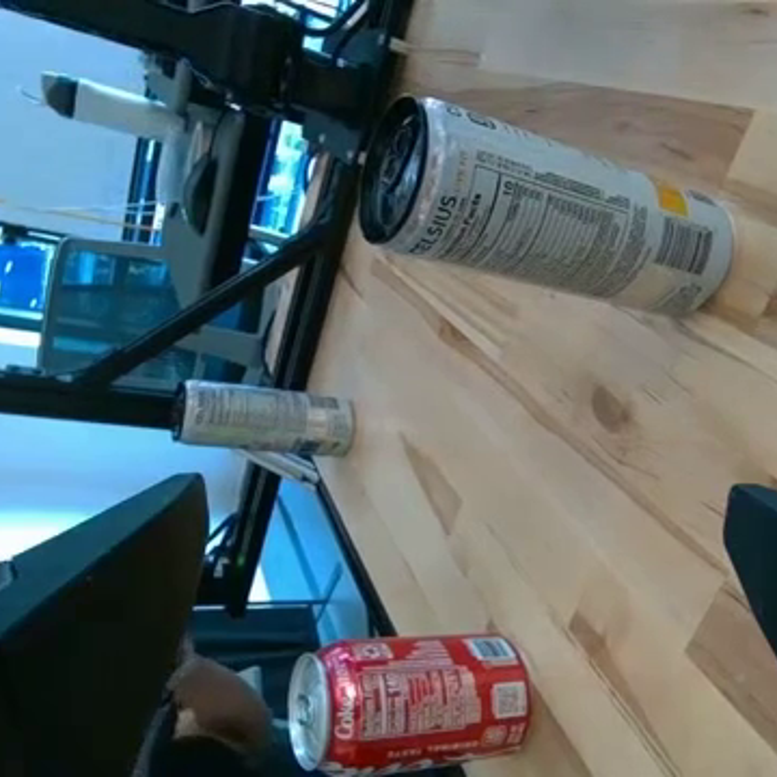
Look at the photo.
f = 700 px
Q: Scanning the photo bottom row first and moving up, which gets encountered earlier, the grey can seen at 493,201 or the red can seen at 406,702?
A: the red can
Q: Pushing a blind up over this picture from the bottom, which disappears first: the red can seen at 406,702 or the grey can seen at 493,201?
A: the red can
